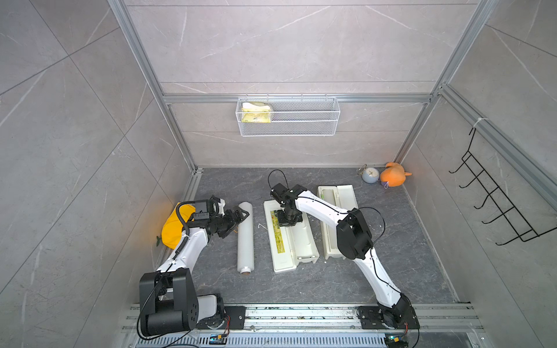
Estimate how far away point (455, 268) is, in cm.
85.8
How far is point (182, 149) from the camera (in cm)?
111.8
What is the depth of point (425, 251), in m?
0.909
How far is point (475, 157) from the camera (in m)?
0.755
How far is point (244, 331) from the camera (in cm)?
73.2
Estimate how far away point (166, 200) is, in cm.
101.5
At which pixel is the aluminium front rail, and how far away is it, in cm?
(260, 318), 76.3 cm
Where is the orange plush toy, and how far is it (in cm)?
(394, 173), 109.3 cm
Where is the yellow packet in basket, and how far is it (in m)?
(251, 112), 0.885 m
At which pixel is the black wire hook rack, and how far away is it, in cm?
(525, 232), 58.8 cm
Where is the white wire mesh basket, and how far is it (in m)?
(267, 116), 0.884 m
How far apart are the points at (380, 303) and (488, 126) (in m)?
0.673
